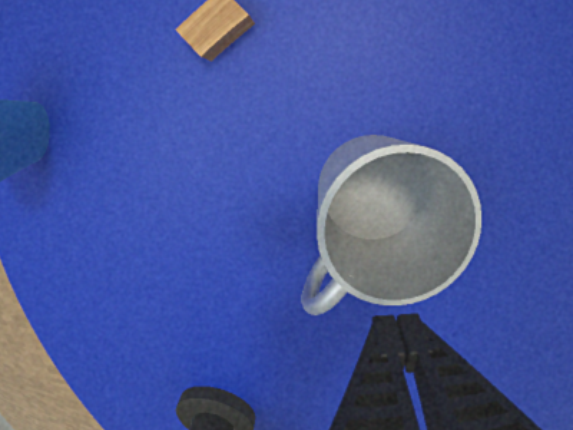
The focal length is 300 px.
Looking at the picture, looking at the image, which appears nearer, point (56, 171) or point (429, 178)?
point (429, 178)

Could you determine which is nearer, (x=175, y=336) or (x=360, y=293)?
(x=360, y=293)

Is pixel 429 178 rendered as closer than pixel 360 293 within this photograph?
No

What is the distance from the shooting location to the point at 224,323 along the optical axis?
23.8 cm

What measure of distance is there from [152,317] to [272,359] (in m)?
0.117

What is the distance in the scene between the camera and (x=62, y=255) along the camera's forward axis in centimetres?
23.6

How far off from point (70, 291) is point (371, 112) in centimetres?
31.5

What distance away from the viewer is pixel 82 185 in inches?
8.34

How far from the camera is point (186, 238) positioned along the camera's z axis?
0.216m

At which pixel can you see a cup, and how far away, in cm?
(13,152), 16.0 cm

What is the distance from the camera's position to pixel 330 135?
0.184 meters

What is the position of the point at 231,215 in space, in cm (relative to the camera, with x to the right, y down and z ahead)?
(-3.8, 0.0, 20.8)

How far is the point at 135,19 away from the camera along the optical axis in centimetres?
16.9

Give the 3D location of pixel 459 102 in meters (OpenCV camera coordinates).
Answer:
(0.109, -0.079, 0.166)

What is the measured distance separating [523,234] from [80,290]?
0.403 metres

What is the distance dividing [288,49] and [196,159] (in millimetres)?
93

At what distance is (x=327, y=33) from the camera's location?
0.540 ft

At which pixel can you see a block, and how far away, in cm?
[215,25], 15.2 cm

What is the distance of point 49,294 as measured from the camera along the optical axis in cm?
25.6

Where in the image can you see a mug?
[390, 224]
